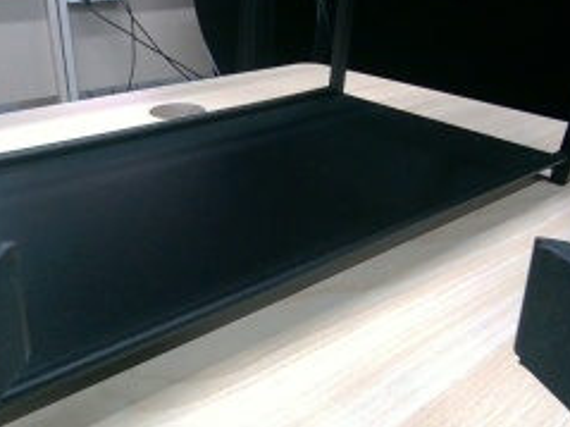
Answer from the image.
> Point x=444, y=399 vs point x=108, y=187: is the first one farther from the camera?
No
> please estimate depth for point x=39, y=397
0.114 m
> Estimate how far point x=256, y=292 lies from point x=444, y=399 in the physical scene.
0.055 m
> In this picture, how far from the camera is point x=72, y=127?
0.294 m
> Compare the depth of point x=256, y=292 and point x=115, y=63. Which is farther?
Point x=115, y=63
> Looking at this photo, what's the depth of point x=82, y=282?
0.147 m
